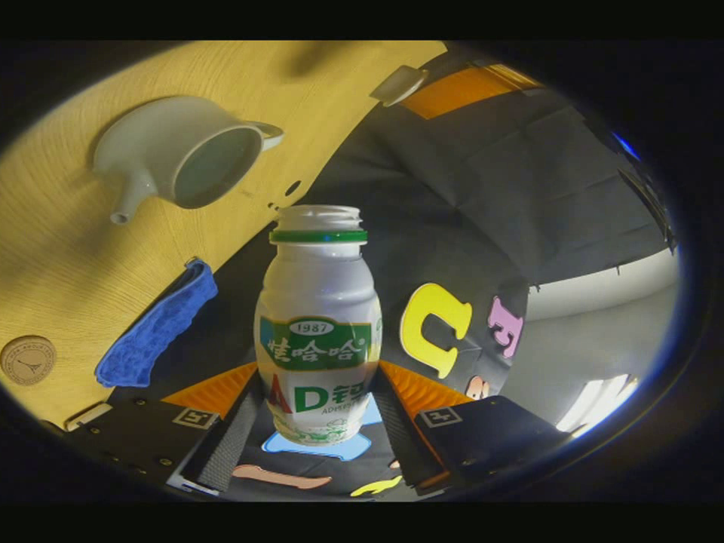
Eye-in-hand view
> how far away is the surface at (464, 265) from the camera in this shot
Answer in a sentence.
The surface at (464, 265) appears at a camera distance of 30.8in.
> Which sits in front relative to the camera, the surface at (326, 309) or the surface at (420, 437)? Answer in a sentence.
Of the surface at (326, 309) and the surface at (420, 437), nearest the camera position is the surface at (420, 437).
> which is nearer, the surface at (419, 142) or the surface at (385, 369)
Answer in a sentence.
Between the surface at (419, 142) and the surface at (385, 369), the one closer to the camera is the surface at (385, 369).
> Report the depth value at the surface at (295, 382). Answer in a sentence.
The surface at (295, 382) appears at a camera distance of 3.8in.
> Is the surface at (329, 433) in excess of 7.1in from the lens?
No.
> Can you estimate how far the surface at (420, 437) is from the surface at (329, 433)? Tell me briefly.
Straight-line distance, the surface at (329, 433) to the surface at (420, 437): 2.7in.
